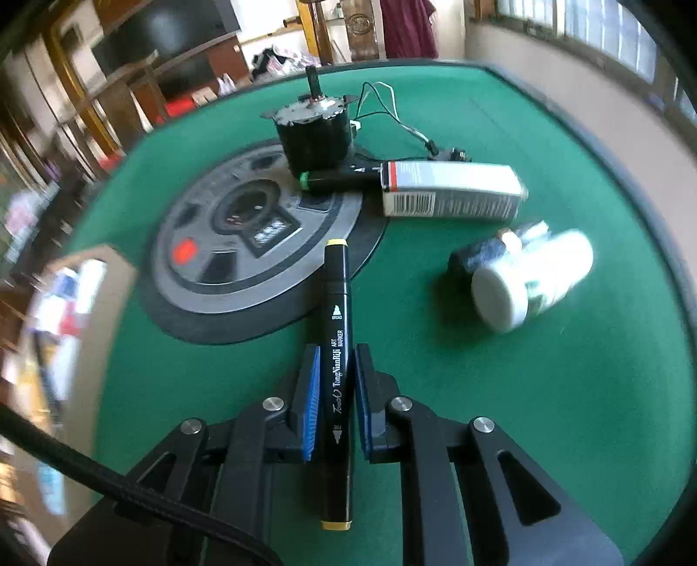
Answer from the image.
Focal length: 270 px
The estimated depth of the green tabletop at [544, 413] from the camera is 4.0 inches.
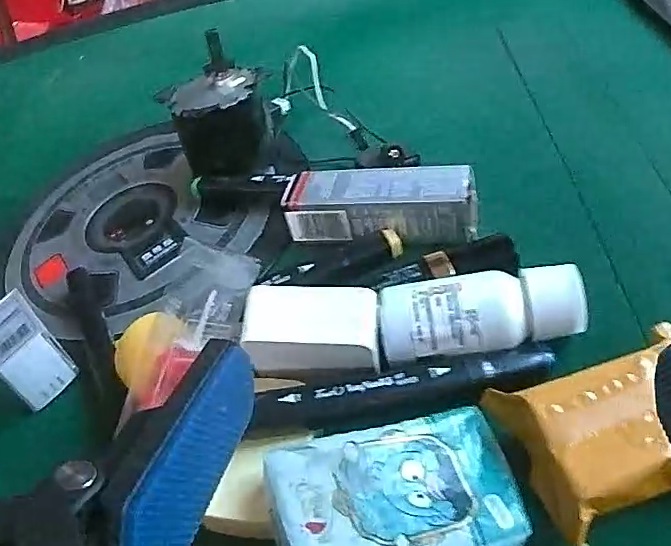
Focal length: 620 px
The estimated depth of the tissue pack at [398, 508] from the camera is 7.1 inches.
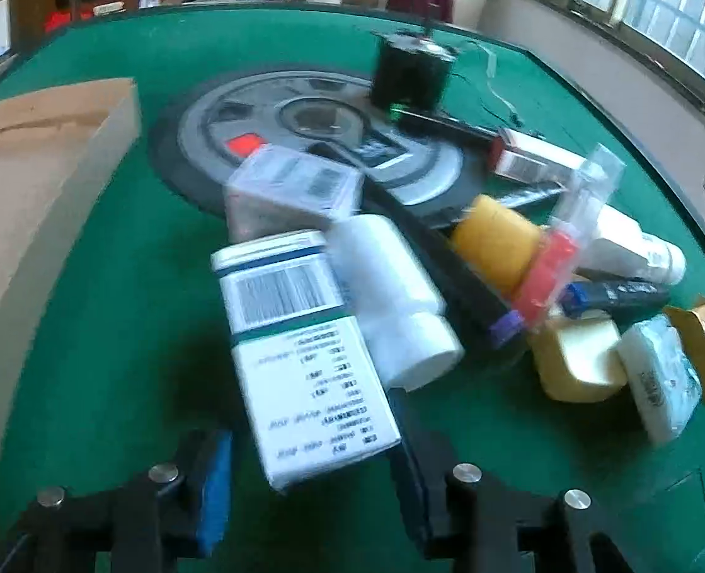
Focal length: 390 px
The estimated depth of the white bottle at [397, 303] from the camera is 4.8 inches.
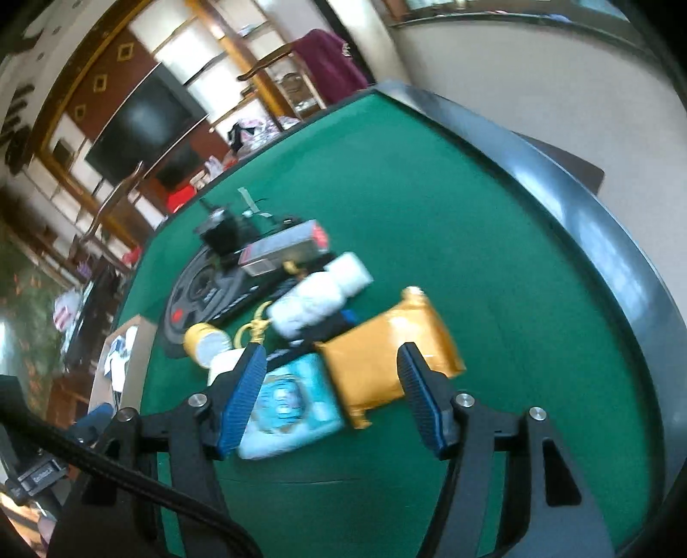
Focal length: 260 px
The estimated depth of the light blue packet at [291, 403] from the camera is 6.1 inches.
